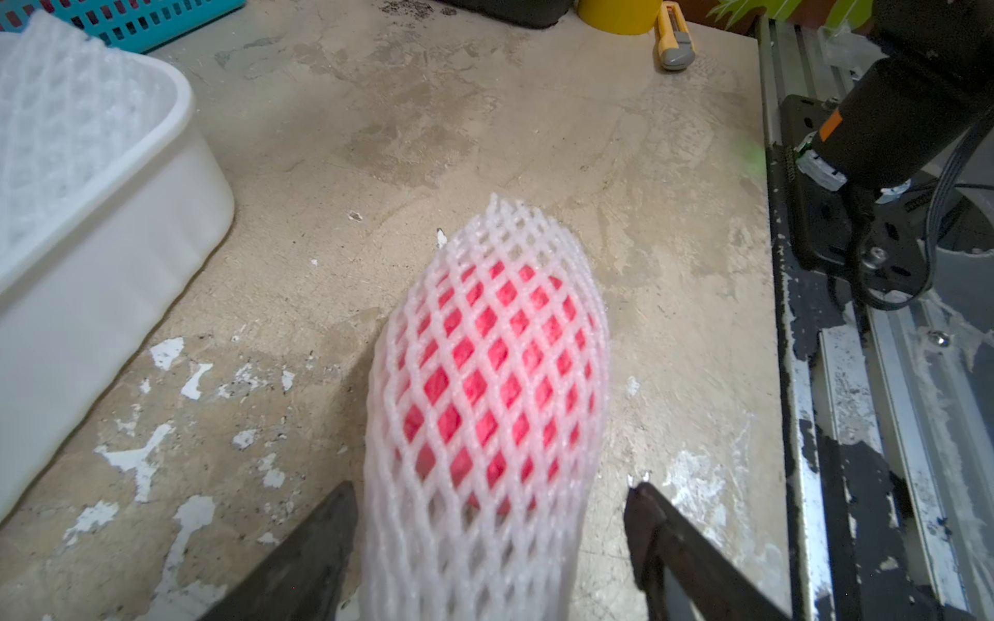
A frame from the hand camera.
Please state the horizontal and vertical adjustment that aligns the gripper's axis with the basket at (132, 24). Reply in plain English.
Answer:
The move is 0.284 metres left and 0.150 metres up.
Forward gap along the approach axis between gripper tips and the basket at (132, 24)? Reply in plain English.
Answer:
That'd be 0.276 metres.
